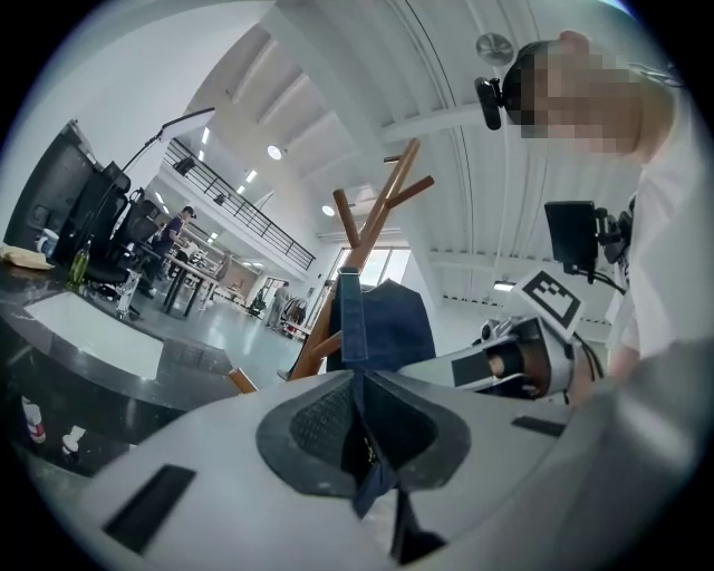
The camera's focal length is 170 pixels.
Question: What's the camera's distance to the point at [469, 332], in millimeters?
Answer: 3250 millimeters

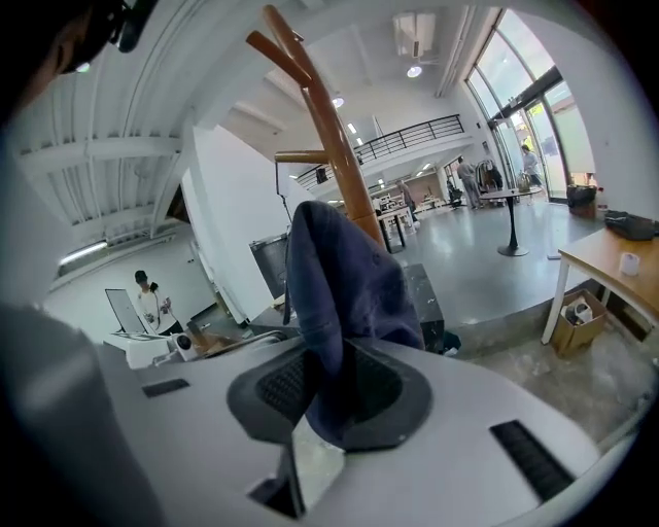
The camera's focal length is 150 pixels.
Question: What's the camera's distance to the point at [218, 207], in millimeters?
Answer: 1222 millimeters

